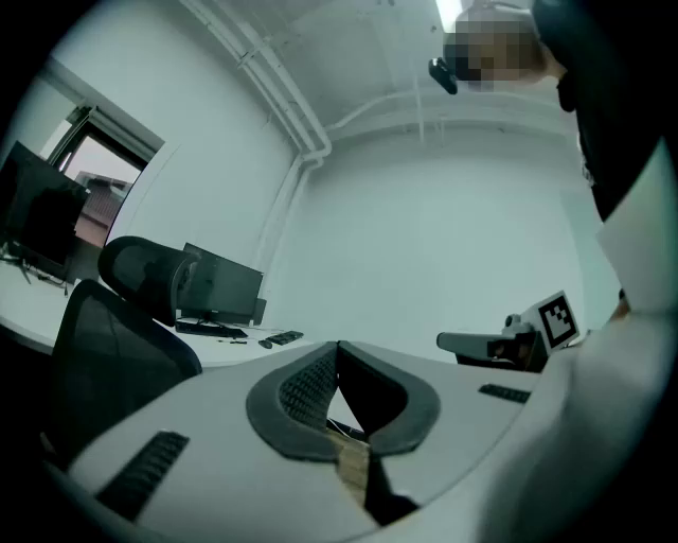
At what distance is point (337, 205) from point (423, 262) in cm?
112.0

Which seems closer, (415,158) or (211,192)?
(211,192)

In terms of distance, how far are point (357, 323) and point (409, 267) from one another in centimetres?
63.1

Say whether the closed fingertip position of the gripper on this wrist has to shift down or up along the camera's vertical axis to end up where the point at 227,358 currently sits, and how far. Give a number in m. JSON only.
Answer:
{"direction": "down", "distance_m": 0.335}

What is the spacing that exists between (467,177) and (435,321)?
1.47 metres

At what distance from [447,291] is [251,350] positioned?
1366mm

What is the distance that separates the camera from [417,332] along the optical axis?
42.34 inches

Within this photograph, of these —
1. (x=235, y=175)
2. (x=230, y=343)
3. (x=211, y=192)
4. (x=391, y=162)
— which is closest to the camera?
(x=230, y=343)

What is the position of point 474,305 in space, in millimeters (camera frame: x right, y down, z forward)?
(1010, 276, 958)

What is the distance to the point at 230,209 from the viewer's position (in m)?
1.14

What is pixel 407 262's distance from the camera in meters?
1.26

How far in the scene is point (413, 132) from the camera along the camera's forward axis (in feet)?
5.55

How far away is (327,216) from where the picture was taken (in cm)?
175.8

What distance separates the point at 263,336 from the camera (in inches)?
42.26

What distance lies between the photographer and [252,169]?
1245mm

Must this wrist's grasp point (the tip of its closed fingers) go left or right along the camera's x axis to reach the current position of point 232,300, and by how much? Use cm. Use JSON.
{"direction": "left", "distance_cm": 75.5}

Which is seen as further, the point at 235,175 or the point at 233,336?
the point at 235,175

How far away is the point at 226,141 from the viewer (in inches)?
37.56

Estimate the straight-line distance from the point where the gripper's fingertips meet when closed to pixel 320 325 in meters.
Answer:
1.38

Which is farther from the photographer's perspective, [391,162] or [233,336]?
[391,162]

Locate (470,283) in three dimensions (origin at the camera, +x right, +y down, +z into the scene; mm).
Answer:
(1017, 115, 1012)

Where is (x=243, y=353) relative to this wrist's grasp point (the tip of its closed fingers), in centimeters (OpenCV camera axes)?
(-47.7, 36.9, 56.1)

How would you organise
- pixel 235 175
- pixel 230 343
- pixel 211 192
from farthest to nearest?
pixel 235 175, pixel 211 192, pixel 230 343

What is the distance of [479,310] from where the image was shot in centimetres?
93.1

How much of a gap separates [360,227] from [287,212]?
2.716 ft

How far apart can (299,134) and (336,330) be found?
81.46 inches

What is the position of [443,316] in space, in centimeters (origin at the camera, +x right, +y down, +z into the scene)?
(78.3, 35.6, 103.5)
